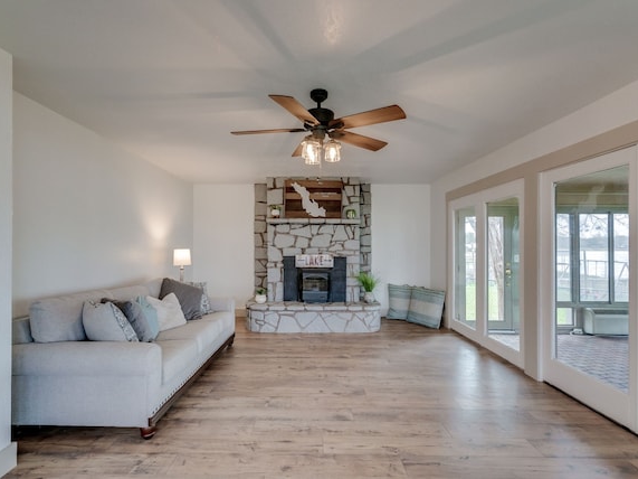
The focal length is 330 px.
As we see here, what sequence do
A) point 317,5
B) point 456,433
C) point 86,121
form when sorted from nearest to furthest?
point 317,5, point 456,433, point 86,121

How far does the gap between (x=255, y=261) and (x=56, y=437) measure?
4037mm

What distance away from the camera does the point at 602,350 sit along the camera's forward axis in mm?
2828

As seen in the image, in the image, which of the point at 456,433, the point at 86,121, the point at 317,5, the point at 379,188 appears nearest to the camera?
the point at 317,5

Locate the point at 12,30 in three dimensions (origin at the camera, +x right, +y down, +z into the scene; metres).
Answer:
(-1.66, -1.13, 1.74)

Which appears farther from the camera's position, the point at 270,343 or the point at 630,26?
the point at 270,343

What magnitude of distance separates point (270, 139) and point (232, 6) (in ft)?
6.30

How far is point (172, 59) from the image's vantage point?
2.03m

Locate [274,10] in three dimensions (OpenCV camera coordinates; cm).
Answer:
(-22, -112, 162)

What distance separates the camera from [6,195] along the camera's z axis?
1.91 m

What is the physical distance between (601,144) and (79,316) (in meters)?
4.31

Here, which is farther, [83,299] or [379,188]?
[379,188]

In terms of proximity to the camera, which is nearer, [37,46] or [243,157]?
[37,46]

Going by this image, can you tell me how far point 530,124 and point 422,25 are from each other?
207 centimetres

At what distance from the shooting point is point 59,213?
2.90 metres

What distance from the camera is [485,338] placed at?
171 inches

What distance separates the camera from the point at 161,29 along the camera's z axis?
175 cm

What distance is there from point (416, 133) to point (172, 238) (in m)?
3.96

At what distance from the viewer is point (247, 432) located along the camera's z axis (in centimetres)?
237

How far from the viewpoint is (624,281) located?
262 cm

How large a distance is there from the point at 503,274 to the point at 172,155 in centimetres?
445

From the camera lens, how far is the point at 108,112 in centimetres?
283

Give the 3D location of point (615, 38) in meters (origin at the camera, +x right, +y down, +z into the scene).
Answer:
(1.64, -1.11, 1.88)
